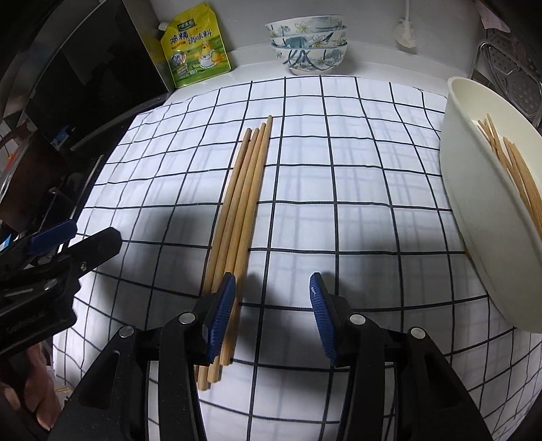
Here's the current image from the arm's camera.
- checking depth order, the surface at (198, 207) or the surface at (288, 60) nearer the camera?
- the surface at (198, 207)
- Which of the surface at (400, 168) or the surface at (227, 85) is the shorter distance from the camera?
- the surface at (400, 168)
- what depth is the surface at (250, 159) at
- about 18.5 cm
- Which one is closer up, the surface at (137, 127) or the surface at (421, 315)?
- the surface at (421, 315)
